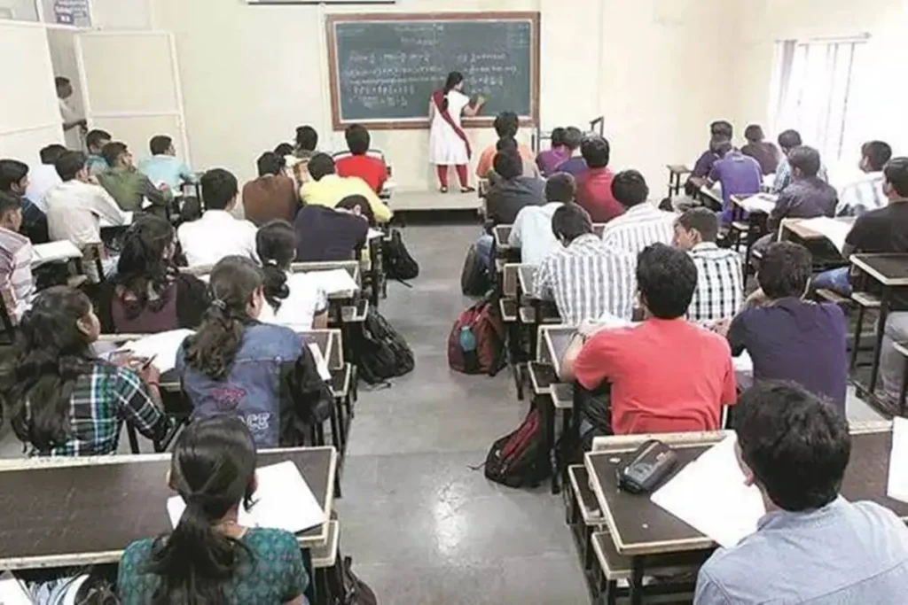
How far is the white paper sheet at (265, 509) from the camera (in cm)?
182.7
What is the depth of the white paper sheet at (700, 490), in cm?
179.5
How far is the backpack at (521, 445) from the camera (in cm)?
322.3
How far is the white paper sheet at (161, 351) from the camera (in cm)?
284.8
